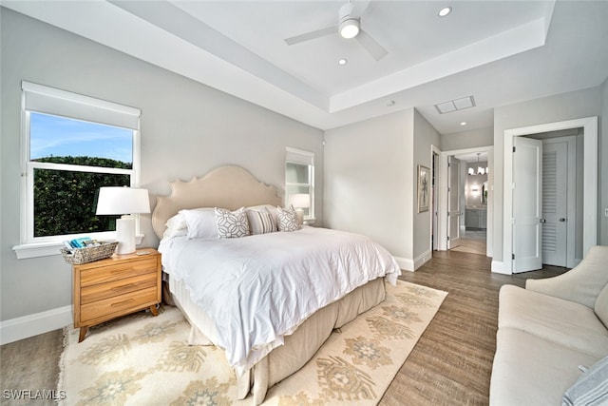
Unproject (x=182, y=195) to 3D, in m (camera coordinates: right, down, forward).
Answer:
(-1.57, -0.10, 2.97)

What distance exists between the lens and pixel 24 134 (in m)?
2.07

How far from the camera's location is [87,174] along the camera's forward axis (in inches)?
95.7

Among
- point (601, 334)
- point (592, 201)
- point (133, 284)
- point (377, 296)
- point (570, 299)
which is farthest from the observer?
point (592, 201)

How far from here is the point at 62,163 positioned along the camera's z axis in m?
2.27

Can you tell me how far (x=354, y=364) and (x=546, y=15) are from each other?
11.9 ft

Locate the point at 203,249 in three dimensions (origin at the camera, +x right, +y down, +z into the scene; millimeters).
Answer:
(-895, 416, 2043)

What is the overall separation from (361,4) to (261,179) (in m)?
2.69

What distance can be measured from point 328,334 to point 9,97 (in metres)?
3.44

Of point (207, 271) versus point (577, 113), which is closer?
point (207, 271)

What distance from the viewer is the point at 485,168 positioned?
8.68 meters

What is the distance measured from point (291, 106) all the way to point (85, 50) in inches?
101

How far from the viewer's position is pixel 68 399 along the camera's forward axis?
4.65 ft

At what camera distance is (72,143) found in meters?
2.33

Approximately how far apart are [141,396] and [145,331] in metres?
0.82

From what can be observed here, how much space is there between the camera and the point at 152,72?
2.78 meters

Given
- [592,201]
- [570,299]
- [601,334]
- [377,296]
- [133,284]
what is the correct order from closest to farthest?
[601,334] → [570,299] → [133,284] → [377,296] → [592,201]

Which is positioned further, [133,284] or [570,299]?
[133,284]

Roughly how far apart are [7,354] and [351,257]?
2906 millimetres

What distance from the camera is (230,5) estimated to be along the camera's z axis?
7.32ft

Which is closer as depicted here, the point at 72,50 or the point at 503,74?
the point at 72,50

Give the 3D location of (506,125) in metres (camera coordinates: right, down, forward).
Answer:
(3.37, -1.28, 3.81)

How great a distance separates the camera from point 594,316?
157 centimetres
